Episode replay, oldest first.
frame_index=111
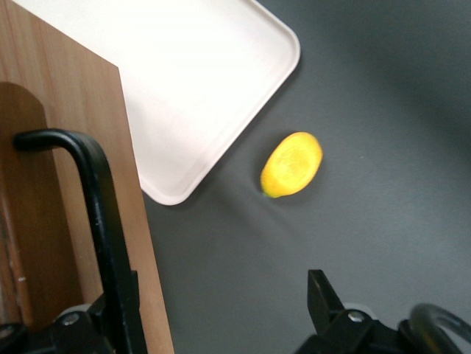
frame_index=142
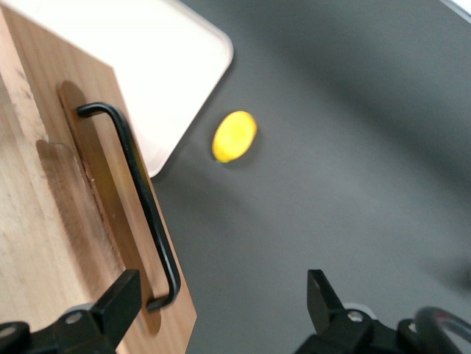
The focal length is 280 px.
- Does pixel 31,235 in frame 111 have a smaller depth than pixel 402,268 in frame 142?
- yes
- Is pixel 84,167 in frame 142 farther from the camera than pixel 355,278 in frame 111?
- no
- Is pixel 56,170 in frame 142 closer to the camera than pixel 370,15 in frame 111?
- yes
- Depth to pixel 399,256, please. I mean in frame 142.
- about 47.4 centimeters
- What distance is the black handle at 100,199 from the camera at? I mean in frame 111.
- about 10.8 centimeters
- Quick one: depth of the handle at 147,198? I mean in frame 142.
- about 17.0 centimeters
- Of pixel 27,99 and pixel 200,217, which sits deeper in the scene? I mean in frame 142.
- pixel 200,217
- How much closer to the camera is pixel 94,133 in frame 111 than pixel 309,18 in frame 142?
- 25.4 centimeters
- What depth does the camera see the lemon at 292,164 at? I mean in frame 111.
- about 32.0 centimeters
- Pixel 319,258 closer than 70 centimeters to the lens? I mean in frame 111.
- yes
